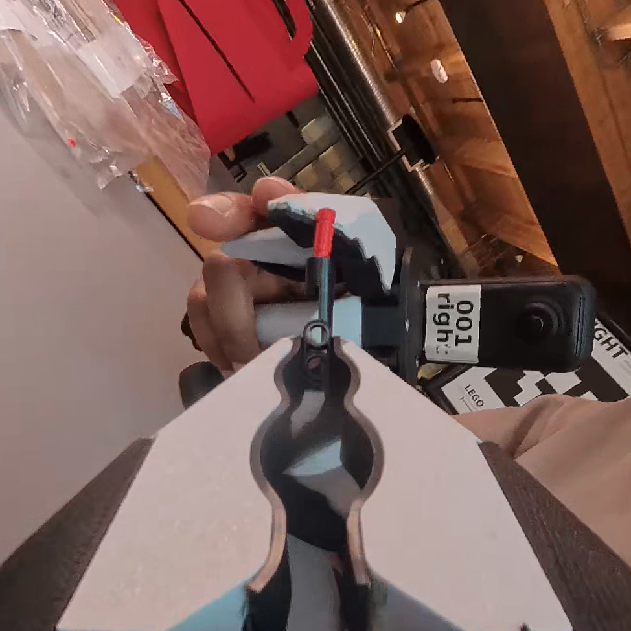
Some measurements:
Q: Say which is more distant from the camera: pixel <407, 569> or pixel <289, 380>. Answer in JSON.
A: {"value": "pixel <289, 380>"}
Q: Camera distance of pixel <263, 567> in cm? Answer in JSON.
A: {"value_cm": 6.8}
Q: Now find how far pixel <127, 211> is from pixel <263, 567>. Answer in cm. Answer in JSON.
A: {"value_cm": 49.9}
Q: the depth at pixel <436, 478> in cm? Answer in JSON.
A: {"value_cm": 8.4}
Q: For the log: distance between pixel <289, 380> and pixel <76, 626> in cm? Answer in JSON.
A: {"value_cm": 6.7}
